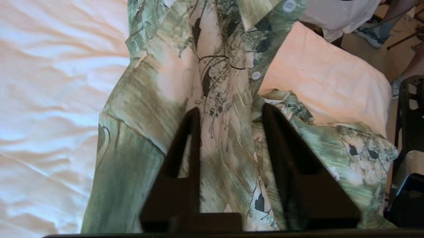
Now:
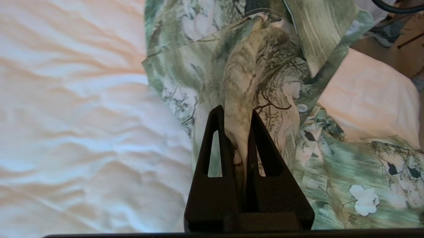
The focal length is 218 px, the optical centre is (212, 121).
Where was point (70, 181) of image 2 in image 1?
[56, 151]
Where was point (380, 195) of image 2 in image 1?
[340, 173]
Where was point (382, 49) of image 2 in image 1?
[371, 50]
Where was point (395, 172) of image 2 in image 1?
[355, 152]
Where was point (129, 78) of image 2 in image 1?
[115, 61]
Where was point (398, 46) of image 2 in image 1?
[388, 47]
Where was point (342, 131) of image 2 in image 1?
[311, 116]
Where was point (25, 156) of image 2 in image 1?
[15, 127]
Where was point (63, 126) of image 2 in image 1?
[52, 102]
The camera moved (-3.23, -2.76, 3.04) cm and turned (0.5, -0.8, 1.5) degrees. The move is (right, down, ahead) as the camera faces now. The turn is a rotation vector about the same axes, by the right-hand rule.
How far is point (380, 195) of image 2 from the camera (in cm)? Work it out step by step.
Same point in image 1: (340, 173)
Lens distortion: small
Corrected for the turn = (340, 173) rotated by (-0.5, 0.8, -1.5) degrees = (346, 172)
Shift in x = 346 - 380 = -34 px
Pixels from centre = 346 - 212 = 134 px
Depth = (focal length * move right - pixels from centre * move ahead) / shift = (218 * (-3.23) - 134 * 3.04) / (-34) = (-704.14 - 407.36) / (-34) = -1111.5 / (-34) = 32.7 cm
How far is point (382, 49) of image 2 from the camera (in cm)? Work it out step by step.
Same point in image 1: (371, 50)
Lens distortion: small
Corrected for the turn = (371, 50) rotated by (-0.5, 0.8, -1.5) degrees = (373, 47)
Shift in x = 373 - 382 = -9 px, too small to triangulate
Depth by eye ≈ 147.0 cm
